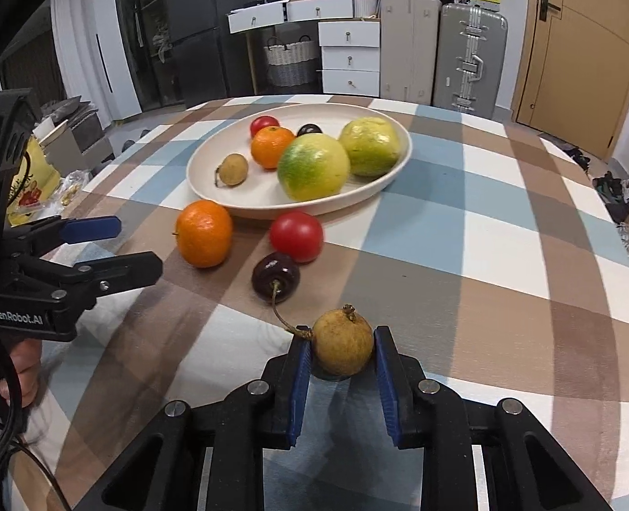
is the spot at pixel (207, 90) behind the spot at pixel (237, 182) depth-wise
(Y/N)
Y
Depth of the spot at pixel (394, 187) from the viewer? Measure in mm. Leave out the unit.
213
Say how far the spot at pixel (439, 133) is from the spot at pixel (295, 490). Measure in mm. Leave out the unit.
349
